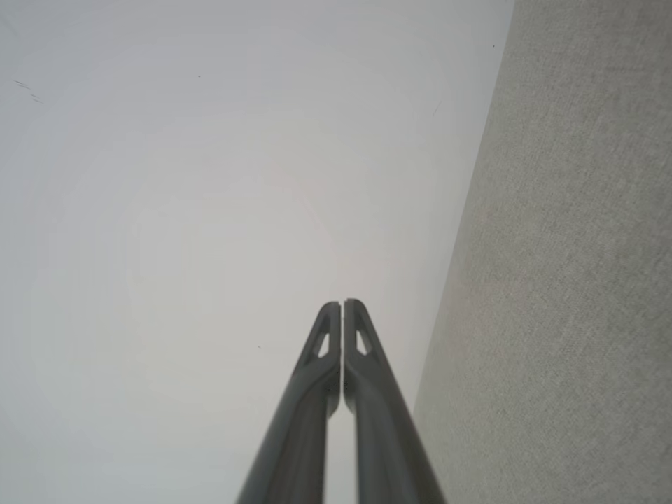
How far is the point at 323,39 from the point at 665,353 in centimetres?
44.8

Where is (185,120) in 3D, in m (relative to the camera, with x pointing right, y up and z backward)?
(-0.201, 0.176, -0.454)

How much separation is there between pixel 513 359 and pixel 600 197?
0.476ft

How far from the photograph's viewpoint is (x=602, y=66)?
0.188 m

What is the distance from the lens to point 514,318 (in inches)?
10.80

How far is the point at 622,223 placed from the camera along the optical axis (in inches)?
6.75

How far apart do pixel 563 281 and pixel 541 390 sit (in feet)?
0.259

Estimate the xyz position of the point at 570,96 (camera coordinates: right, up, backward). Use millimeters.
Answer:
(150, 100, -216)

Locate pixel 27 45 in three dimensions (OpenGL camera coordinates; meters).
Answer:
(-0.393, 0.264, -0.414)

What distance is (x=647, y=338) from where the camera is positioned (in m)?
0.156

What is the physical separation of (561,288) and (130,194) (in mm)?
526

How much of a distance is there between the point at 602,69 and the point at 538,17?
0.364 ft

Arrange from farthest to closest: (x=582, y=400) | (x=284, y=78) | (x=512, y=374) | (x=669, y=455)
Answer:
(x=284, y=78) > (x=512, y=374) > (x=582, y=400) > (x=669, y=455)

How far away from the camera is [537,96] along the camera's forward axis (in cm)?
25.7

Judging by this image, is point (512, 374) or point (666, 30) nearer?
point (666, 30)

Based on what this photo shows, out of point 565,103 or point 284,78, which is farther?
point 284,78

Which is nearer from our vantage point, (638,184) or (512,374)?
(638,184)

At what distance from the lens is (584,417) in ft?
0.639

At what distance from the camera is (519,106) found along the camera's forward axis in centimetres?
28.8

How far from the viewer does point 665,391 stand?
14.6 centimetres

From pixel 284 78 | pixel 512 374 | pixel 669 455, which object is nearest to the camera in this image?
pixel 669 455

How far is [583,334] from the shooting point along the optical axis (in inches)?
7.77

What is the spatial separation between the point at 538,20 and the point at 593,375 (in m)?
0.262
